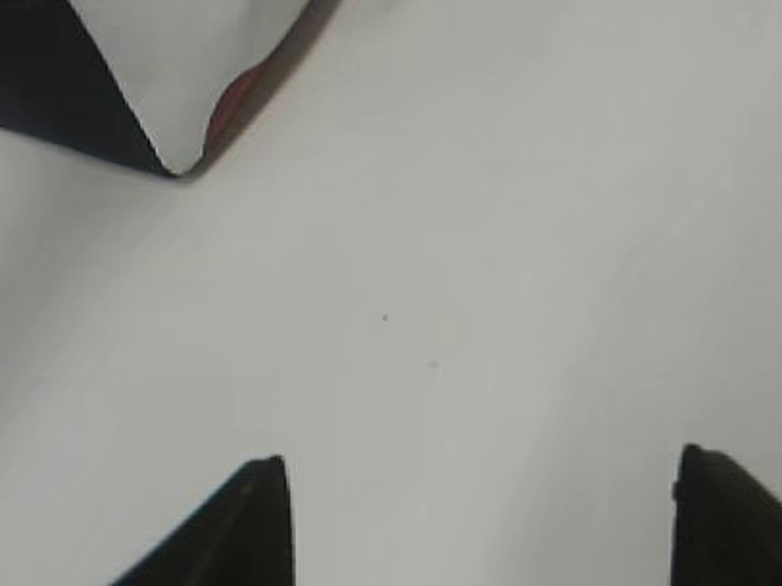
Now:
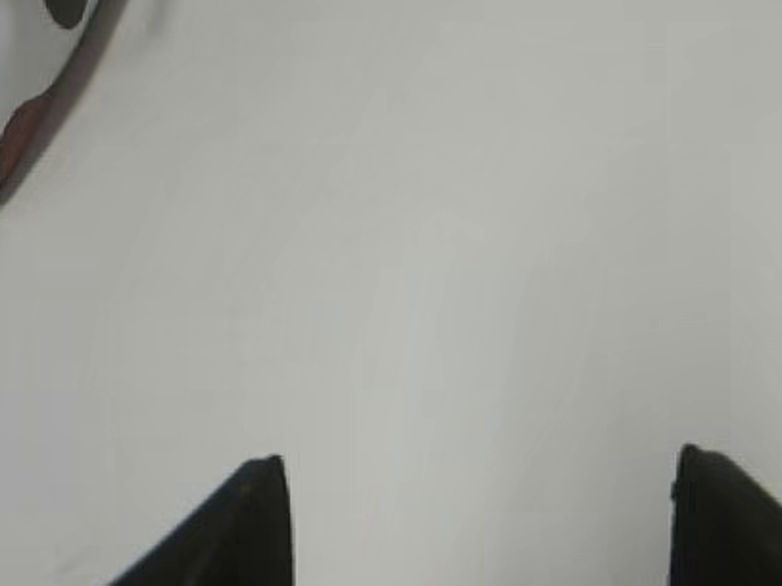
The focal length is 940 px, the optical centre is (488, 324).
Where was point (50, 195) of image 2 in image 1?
[251, 178]
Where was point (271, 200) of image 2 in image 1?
[484, 245]
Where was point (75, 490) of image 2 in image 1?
hidden
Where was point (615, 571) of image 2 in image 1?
out of view
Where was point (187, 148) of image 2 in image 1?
[404, 156]
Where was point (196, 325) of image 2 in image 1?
[377, 381]
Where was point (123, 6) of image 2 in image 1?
out of view
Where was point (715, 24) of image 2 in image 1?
out of view
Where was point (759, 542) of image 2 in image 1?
on the gripper
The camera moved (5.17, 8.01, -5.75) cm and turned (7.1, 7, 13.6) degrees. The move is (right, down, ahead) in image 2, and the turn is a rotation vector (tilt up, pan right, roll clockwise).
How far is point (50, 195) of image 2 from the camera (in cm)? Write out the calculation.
Match in image 1: (251, 178)
Lens distortion: small
Without the rotation = (251, 178) rotated by (-7.1, -7, -13.6) degrees = (113, 367)
Disparity in y = 367 − 195 = 172 px
Pixels from centre = 367 − 324 = 43 px
Depth = (focal length × move down − pixels from centre × move ahead) ÷ disparity = (940 × 8.01 − 43 × (-5.75)) ÷ 172 = (7529.4 − (-247.25)) ÷ 172 = 7776.65 ÷ 172 = 45.2 cm
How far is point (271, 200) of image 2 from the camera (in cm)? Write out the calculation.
Match in image 1: (484, 245)
Lens distortion: small
Without the rotation = (484, 245) rotated by (-7.1, -7, -13.6) degrees = (365, 377)
Disparity in y = 377 − 200 = 177 px
Pixels from centre = 377 − 324 = 53 px
Depth = (focal length × move down − pixels from centre × move ahead) ÷ disparity = (940 × 8.01 − 53 × (-5.75)) ÷ 177 = (7529.4 − (-304.75)) ÷ 177 = 7834.15 ÷ 177 = 44.3 cm
